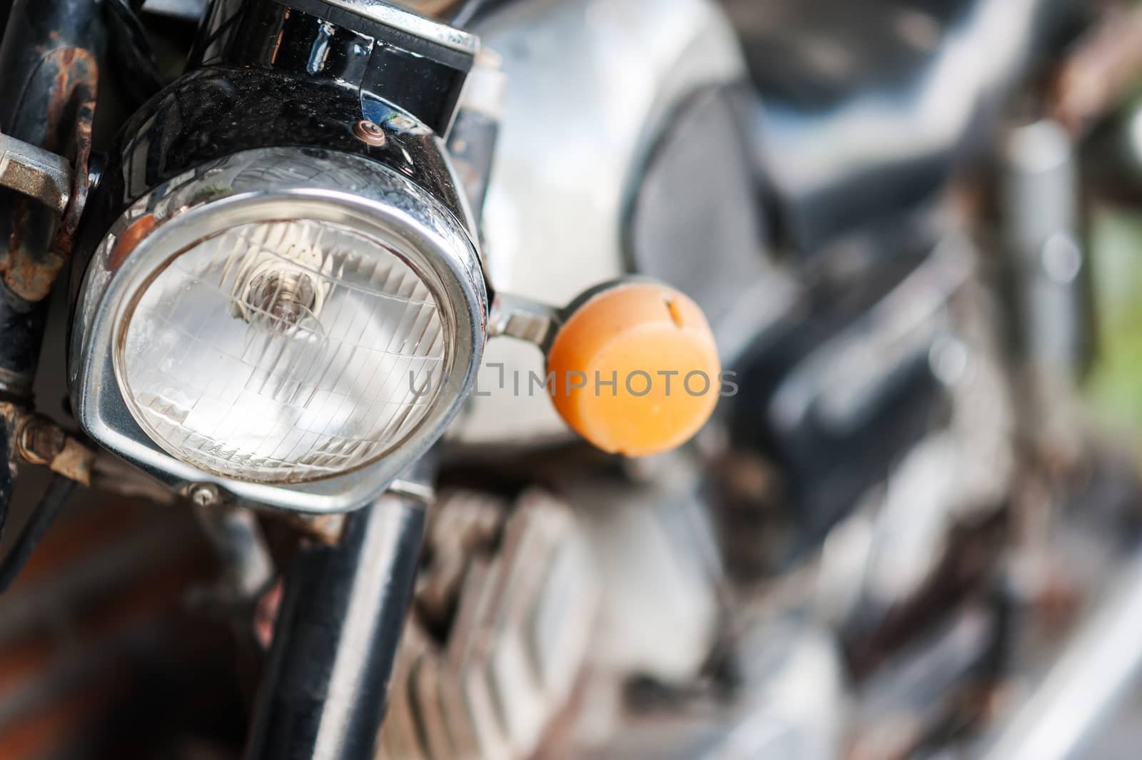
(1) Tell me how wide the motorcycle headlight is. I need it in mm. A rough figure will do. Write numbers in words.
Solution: one hundred sixty-eight millimetres
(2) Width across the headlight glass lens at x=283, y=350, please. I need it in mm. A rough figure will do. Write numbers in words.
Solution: one hundred thirty-eight millimetres
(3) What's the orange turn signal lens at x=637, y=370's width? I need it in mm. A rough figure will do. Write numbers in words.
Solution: eighty millimetres
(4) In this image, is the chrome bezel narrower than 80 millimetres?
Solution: no
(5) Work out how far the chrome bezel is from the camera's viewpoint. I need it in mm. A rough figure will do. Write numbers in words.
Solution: five hundred seventy-six millimetres
